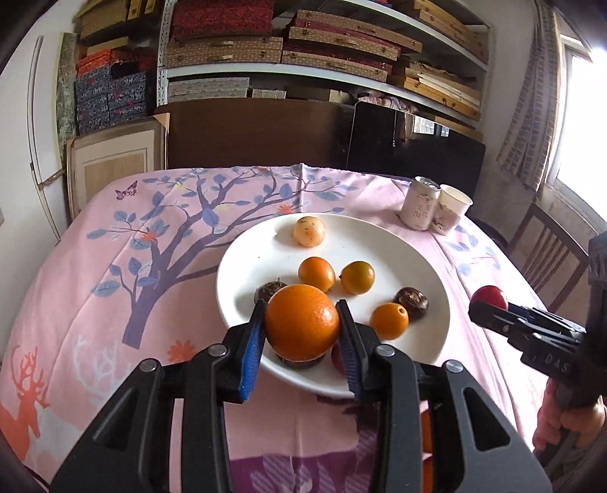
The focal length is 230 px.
Query: Quick check: width of the orange near (302,319)? Answer in a sentence.
Result: The real-world width of the orange near (302,319) is close to 34 mm.
Query: what's the real distance the red fruit near (492,295) to the white plate near (264,254)
Answer in a sentence.
Result: The actual distance between the red fruit near (492,295) and the white plate near (264,254) is close to 252 mm.
Query: Check which of the orange near (302,319) and the white plate is farther from the camera. Answer in a sentence.
Result: Comparing the white plate and the orange near (302,319), the more distant object is the white plate.
